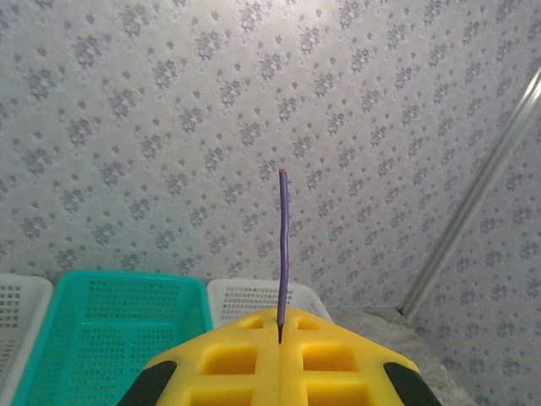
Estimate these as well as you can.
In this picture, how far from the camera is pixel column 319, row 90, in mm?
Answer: 653 millimeters
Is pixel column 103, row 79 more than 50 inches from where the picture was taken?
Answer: No
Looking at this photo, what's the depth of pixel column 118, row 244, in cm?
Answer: 66.7 centimeters
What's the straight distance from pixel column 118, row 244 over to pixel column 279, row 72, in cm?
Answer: 46.2 centimeters
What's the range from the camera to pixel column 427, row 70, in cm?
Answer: 70.9 centimeters
